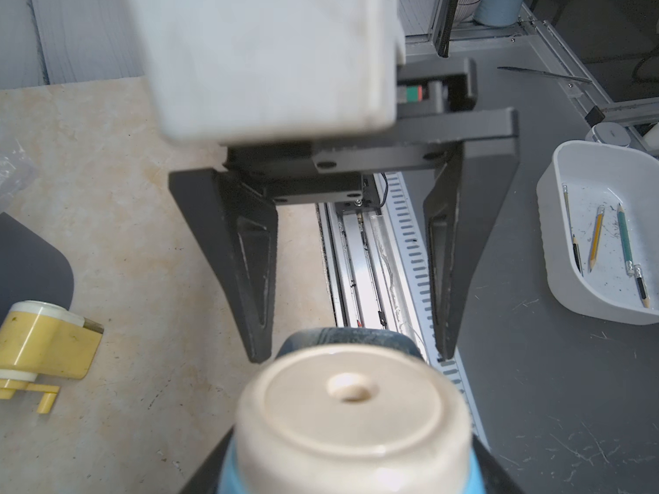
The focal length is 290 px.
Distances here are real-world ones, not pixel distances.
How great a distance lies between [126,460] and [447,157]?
0.407 m

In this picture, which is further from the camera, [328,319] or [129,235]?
[129,235]

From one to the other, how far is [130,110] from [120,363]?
0.426 m

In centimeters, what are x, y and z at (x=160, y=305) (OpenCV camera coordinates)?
(-21.9, 7.2, 38.7)

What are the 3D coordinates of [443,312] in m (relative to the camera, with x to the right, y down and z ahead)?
(0.049, 0.027, 0.124)

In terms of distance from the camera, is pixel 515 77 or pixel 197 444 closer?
pixel 197 444

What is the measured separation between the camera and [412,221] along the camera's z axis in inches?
17.37

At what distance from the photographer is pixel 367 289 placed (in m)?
0.395

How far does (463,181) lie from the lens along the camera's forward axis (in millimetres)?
101

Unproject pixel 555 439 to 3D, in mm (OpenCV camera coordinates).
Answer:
(250, 199, 308)

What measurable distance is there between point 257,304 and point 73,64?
2.400 feet

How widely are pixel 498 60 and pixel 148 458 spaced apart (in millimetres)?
857

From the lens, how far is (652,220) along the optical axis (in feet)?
1.322

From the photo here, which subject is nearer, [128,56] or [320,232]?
[320,232]

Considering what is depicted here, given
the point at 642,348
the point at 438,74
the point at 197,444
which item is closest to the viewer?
the point at 438,74

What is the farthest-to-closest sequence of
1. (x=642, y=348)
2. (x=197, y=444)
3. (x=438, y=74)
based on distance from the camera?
(x=642, y=348), (x=197, y=444), (x=438, y=74)

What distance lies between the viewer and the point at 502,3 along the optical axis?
651 mm

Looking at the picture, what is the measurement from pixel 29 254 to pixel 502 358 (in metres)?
0.558

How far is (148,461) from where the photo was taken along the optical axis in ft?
1.012

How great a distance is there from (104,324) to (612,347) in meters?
0.641

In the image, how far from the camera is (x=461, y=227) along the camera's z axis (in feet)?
0.348

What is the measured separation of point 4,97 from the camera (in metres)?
0.569

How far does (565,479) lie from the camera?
0.955 feet
